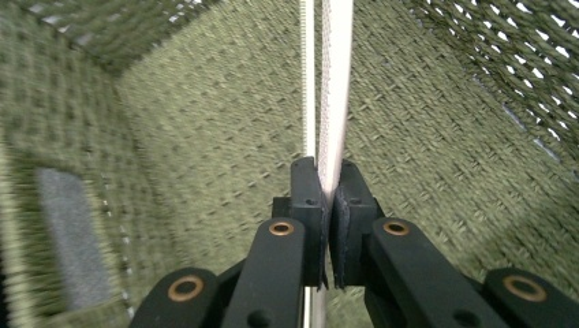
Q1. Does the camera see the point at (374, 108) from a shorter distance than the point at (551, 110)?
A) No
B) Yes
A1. A)

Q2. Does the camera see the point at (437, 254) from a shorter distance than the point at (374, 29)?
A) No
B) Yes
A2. B)

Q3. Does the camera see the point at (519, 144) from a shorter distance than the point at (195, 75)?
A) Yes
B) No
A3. A)

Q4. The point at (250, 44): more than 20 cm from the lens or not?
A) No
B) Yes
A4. B)

